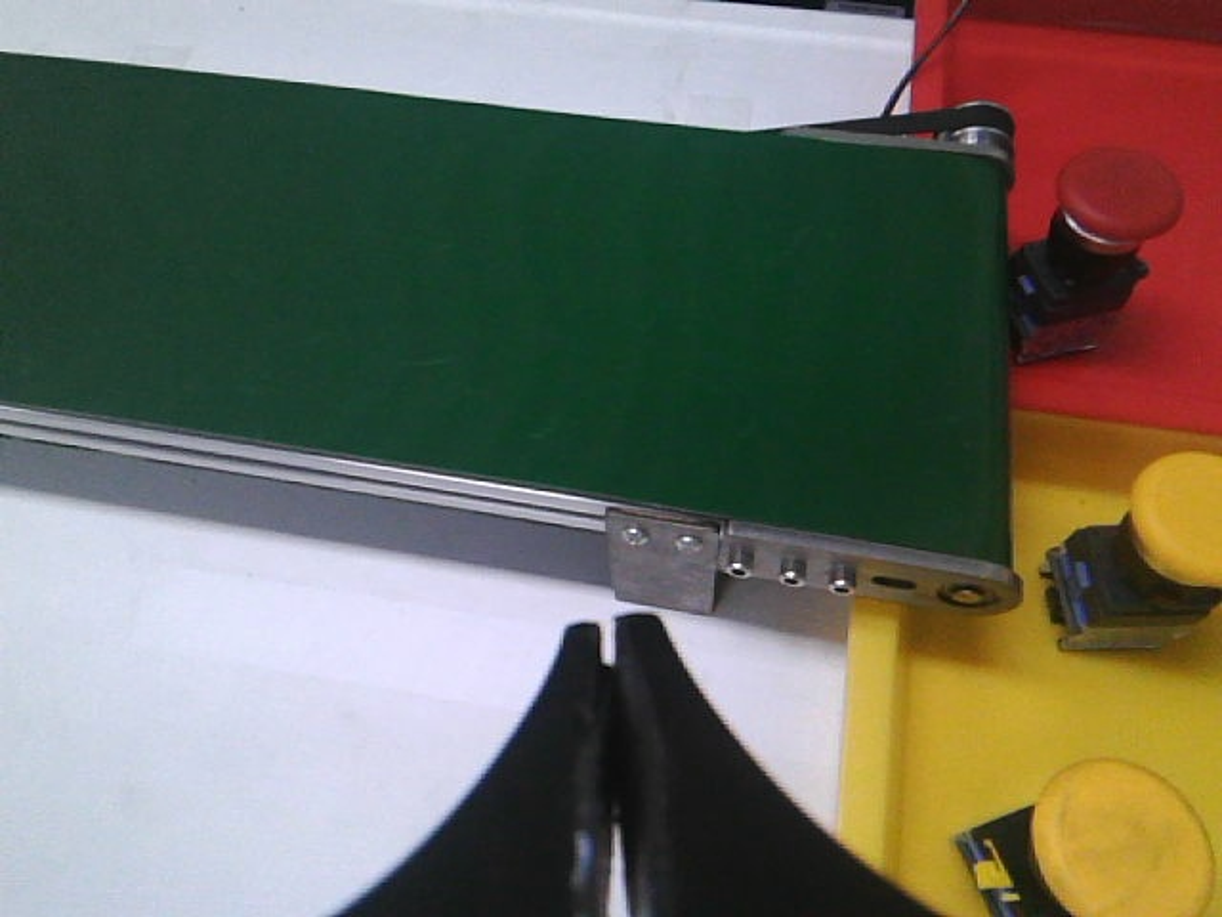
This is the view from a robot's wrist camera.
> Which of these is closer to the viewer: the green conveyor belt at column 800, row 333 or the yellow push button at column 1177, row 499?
The yellow push button
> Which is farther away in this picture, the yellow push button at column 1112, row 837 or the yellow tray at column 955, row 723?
The yellow tray
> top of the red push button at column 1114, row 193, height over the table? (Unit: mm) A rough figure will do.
74 millimeters
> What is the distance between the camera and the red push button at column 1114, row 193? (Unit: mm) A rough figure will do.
307 millimeters
